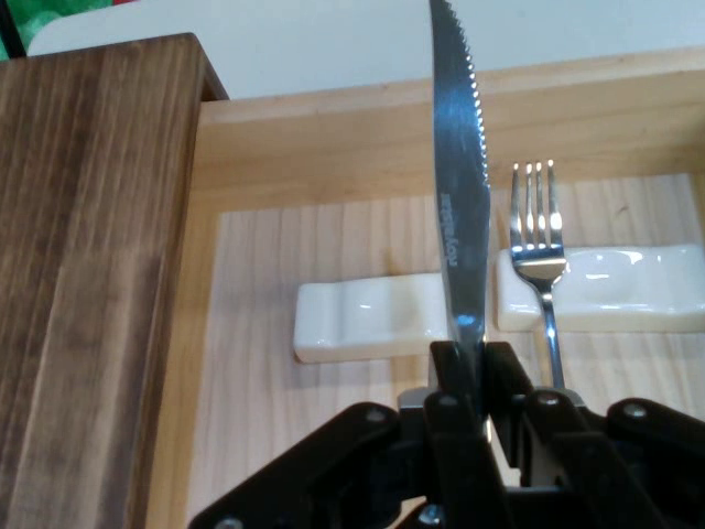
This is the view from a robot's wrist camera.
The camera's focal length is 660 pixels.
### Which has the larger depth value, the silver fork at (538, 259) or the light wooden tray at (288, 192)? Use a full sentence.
Of the silver fork at (538, 259) and the light wooden tray at (288, 192), the more distant from the viewpoint is the light wooden tray.

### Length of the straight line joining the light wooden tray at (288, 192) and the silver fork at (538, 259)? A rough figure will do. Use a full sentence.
The actual distance between the light wooden tray at (288, 192) and the silver fork at (538, 259) is close to 156 mm.

